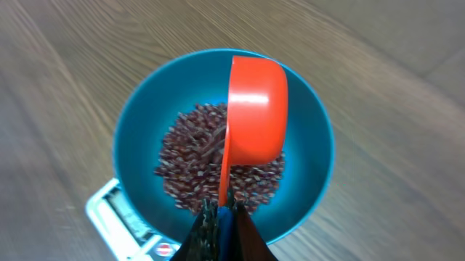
[request] In the wrist-mounted camera's picture, how far above or below the tool's aim does the white scale at <134, 242> appear?
(A) down 12 cm (B) up 12 cm
[reply] A
[request] Is the scoop at <257, 93> found on the right side of the jaws from the camera's view?
(A) Yes (B) No
[reply] A
[request] Is the pointing axis of your fingers within 2 cm of the bowl at <187, 83>?
(A) Yes (B) No
[reply] B
[request] How far does the hand need to go straight ahead to be even with the bowl at <187, 83>?
(A) 2 cm (B) 8 cm (C) 4 cm (D) 16 cm
[reply] D
[request] Quick check: fingertips to the scoop at <257, 93>, along the approach axis, how far?
(A) 2 cm (B) 4 cm (C) 1 cm (D) 6 cm
[reply] B
